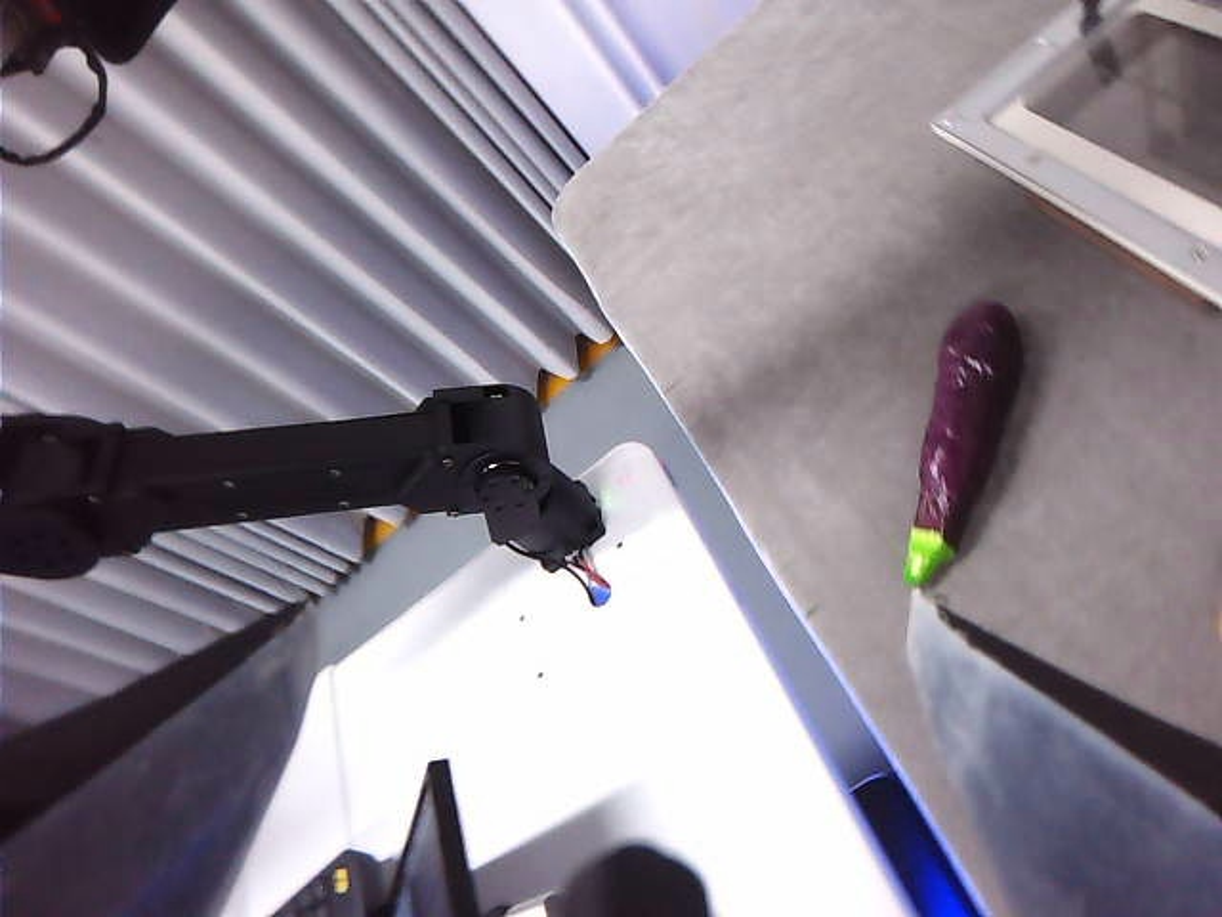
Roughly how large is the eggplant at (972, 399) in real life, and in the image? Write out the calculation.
True size ≈ 15.7 cm
Edges: (943, 567), (990, 302)
Apparent size = √((990 - 943)² + (567 - 302)²) = 269 px
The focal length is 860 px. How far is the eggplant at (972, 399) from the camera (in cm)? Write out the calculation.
Distance = focal length · true size / apparent size = 860 · 15.7 / 269 = 50.2 cm
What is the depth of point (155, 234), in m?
1.426
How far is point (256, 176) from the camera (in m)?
1.416
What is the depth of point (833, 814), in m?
0.442
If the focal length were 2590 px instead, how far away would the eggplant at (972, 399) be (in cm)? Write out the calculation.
Distance = focal length · true size / apparent size = 2590 · 15.7 / 269 = 151.2 cm
